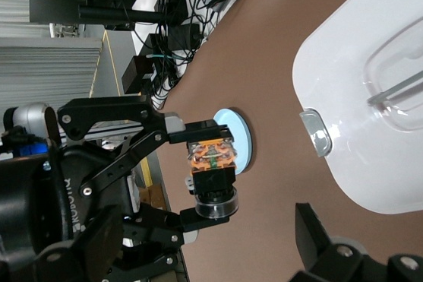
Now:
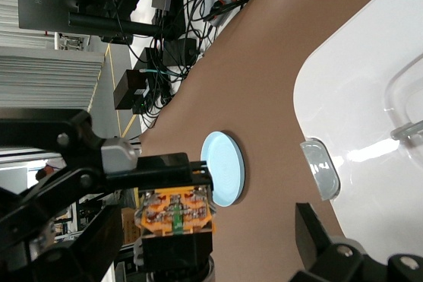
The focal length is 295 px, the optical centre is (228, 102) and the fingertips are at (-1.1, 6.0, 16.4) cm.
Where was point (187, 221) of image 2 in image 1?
[219, 161]
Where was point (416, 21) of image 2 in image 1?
[386, 13]
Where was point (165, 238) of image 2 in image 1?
[206, 172]
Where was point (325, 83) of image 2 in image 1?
[318, 63]
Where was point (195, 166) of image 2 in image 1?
[221, 127]
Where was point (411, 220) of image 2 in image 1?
[384, 165]
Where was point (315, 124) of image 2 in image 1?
[311, 97]
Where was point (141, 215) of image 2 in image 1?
[191, 158]
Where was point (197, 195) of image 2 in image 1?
[225, 144]
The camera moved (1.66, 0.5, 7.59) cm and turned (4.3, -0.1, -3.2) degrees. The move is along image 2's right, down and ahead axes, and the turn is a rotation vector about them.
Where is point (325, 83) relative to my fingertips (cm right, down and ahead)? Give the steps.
Same point in image 1: (318, 63)
Lens distortion: small
With the camera's turn undone = (318, 63) rotated by (-4.3, 0.1, 3.2) degrees = (319, 90)
Parallax in y = 90 - 83 = 7 px, too small to triangulate
Estimated depth ≈ 31.2 cm
Right of the camera = (x - centre x) * depth / focal length = (325 - 228) * 31.2 / 295 = 10.3 cm
Down from the camera = (y - centre y) * depth / focal length = (83 - 102) * 31.2 / 295 = -2.0 cm
From the fingertips = (right, down, depth) - fingertips = (10.3, -2.0, 31.2) - (-1.1, 6.0, 16.4) = (11.4, -8.0, 14.8) cm
Between the fingers? no
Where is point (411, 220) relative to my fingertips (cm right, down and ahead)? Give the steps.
Same point in image 1: (384, 165)
Lens distortion: small
With the camera's turn undone = (384, 165) rotated by (-4.3, 0.1, 3.2) degrees = (383, 198)
Parallax in x = 383 - 411 = -28 px
Pixels from centre = 383 - 228 = 155 px
Depth = (focal length * move right - pixels from centre * move ahead) / parallax = (295 * 1.66 - 155 * 7.59) / (-28) = (489.7 - 1176.45) / (-28) = -686.75 / (-28) = 24.5 cm
Right of the camera ≈ 15.4 cm
Down from the camera ≈ 10.0 cm
From the fingertips = (right, down, depth) - fingertips = (15.4, 10.0, 24.5) - (-1.1, 6.0, 16.4) = (16.5, 4.0, 8.1) cm
Between the fingers? no
